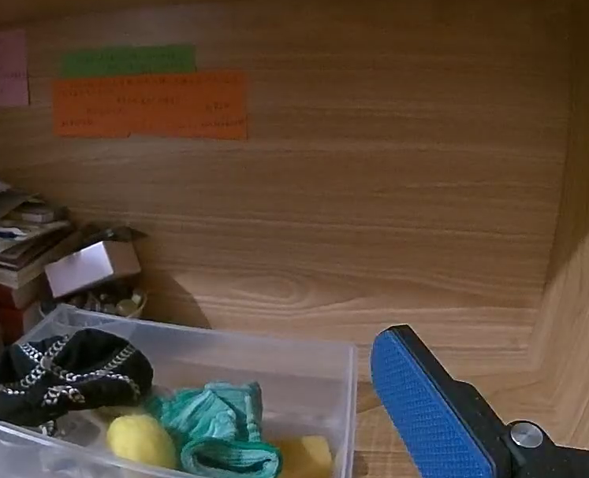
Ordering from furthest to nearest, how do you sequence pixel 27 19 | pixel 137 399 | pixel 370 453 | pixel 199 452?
pixel 27 19, pixel 370 453, pixel 137 399, pixel 199 452

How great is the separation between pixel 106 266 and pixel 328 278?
0.700ft

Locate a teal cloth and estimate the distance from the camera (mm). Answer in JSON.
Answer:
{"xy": [226, 427], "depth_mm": 275}

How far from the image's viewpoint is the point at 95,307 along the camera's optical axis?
0.416 m

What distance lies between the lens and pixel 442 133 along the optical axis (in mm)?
427

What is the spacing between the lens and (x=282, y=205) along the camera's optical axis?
462 mm

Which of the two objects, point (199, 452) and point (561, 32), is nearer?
point (199, 452)

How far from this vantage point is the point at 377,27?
398 mm

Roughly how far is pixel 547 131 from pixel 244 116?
294 mm

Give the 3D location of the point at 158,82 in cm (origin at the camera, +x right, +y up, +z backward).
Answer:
(-12.5, 14.9, -42.9)

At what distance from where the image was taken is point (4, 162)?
0.469 meters

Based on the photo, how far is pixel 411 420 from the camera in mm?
91

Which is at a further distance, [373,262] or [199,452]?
[373,262]

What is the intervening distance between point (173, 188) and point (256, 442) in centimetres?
28.2

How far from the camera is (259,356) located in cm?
37.9

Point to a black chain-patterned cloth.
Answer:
[66,370]

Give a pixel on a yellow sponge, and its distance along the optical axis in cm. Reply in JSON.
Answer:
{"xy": [310, 453], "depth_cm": 31.6}

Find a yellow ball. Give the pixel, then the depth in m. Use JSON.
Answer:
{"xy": [139, 442], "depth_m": 0.249}

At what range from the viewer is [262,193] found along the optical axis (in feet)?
1.506

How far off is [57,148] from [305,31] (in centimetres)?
28.1

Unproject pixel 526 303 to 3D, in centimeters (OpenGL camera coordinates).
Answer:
(25.0, -7.1, -47.2)
